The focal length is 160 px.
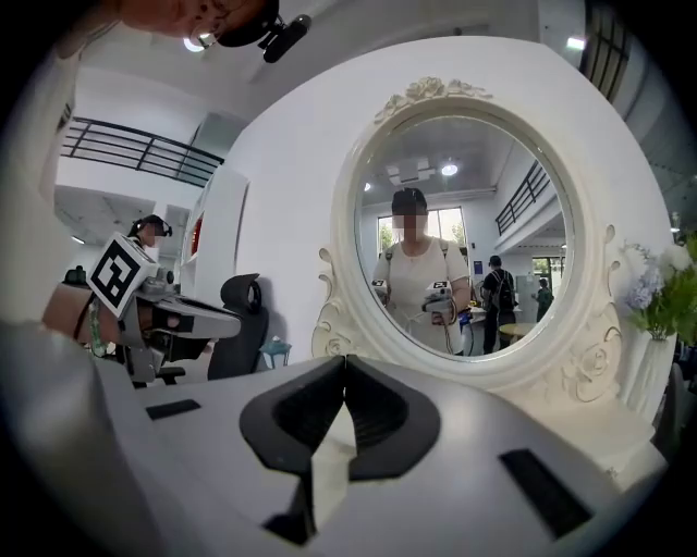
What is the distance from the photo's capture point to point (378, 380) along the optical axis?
0.239ft

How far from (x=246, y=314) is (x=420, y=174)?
0.796 metres

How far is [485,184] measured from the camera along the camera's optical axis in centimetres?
27.1

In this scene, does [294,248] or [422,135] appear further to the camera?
[294,248]

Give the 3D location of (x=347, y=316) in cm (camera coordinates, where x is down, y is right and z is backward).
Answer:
(8.6, -0.4, -34.3)

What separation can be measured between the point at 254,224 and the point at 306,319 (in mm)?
706

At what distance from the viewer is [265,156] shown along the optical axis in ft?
3.172

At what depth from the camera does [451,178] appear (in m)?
0.312

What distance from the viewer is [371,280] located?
0.344m

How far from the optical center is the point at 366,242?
1.214 ft

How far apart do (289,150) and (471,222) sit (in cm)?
93.6

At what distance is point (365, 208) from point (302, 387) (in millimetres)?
385

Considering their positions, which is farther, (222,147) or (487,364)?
(222,147)

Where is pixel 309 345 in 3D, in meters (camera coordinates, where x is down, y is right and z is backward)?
(0.242, -0.138, -0.534)

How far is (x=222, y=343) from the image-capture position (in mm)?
661

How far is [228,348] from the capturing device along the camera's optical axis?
0.620m

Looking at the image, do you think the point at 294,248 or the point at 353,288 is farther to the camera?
the point at 294,248

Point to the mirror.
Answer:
(459, 239)
